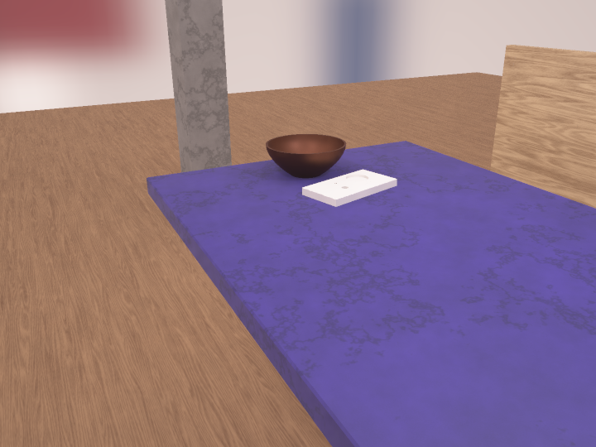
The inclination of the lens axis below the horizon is 22 deg.
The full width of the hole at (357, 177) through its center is 0.035 m.
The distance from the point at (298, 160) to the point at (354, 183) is 0.093 m.
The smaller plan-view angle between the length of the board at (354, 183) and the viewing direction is 48 deg.
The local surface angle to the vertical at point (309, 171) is 46 deg.
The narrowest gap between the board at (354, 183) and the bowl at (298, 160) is 0.024 m.
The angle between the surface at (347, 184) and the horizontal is 2 deg.
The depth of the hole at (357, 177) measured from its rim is 0.004 m.
